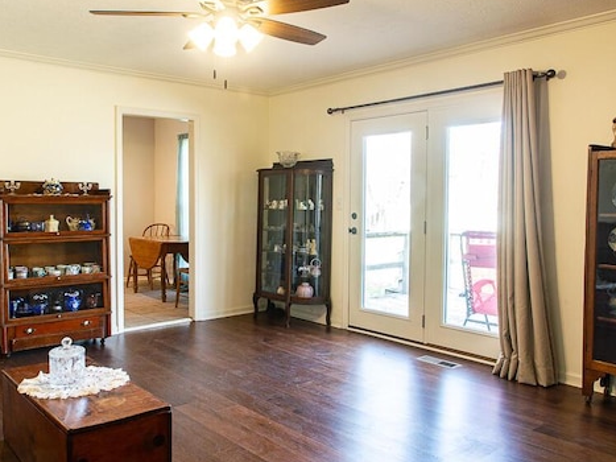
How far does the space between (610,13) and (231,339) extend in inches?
145

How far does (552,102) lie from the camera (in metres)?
3.83

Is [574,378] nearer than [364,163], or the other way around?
[574,378]

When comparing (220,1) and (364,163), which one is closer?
(220,1)

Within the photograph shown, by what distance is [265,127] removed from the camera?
6.11 meters

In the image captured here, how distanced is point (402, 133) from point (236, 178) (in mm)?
1926

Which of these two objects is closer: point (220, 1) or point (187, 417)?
point (220, 1)

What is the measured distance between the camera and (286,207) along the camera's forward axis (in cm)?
548

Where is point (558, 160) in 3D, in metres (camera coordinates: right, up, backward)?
(1.69, 0.48, -3.81)

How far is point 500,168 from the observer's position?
13.0 ft

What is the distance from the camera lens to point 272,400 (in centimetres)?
344

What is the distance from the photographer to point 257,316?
19.2ft

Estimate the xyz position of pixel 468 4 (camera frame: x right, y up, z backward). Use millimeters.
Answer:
(965, 1359, -3358)

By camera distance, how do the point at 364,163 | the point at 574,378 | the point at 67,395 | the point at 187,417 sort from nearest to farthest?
the point at 67,395 → the point at 187,417 → the point at 574,378 → the point at 364,163

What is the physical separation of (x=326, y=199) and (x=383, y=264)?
2.88 ft

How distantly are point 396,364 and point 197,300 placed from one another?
7.49ft

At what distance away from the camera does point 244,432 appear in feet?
9.75

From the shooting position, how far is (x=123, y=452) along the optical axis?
2.23 meters

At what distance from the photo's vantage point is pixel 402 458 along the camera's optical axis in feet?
8.88

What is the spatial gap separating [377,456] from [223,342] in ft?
7.54

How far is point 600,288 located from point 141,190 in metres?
6.52

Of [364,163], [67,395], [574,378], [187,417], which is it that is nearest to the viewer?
[67,395]

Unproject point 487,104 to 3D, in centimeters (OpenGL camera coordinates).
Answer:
(133, 94, -419)
